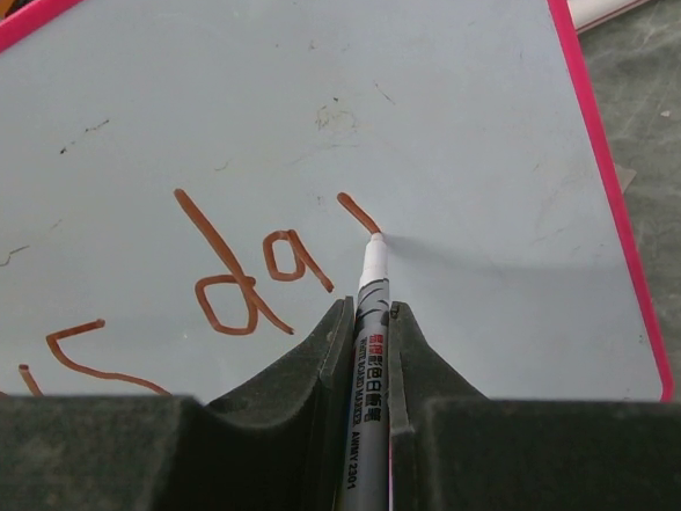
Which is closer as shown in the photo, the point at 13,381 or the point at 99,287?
the point at 99,287

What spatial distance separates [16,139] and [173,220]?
50 millimetres

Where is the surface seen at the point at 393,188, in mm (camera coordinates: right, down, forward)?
(19, -24, 177)

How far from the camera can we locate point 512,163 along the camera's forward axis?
175mm

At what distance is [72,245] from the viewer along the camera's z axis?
0.181 m

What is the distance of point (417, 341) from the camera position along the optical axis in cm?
11.1

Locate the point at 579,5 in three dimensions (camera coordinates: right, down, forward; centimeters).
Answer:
(17.0, -17.8, 33.8)

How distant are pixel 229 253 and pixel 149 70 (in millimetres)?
65

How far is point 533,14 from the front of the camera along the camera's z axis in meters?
0.150

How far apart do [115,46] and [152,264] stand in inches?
2.89

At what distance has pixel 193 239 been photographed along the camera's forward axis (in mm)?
182

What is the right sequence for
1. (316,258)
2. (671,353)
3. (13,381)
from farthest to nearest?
(671,353) → (13,381) → (316,258)

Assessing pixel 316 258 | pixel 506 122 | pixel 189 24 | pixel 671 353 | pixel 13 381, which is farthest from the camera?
pixel 671 353

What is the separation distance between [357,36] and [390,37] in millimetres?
10

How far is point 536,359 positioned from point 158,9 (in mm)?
202

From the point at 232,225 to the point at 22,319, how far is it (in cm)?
8.7

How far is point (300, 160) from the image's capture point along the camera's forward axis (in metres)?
0.169

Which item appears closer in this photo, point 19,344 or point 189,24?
point 189,24

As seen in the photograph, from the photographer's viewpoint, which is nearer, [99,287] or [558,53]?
[558,53]

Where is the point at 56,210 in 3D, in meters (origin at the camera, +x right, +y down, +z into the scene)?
(-0.093, -0.015, 0.174)

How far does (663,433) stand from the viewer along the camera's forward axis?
31 millimetres

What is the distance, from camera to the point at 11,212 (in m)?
0.174

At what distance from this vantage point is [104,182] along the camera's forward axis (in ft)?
0.557
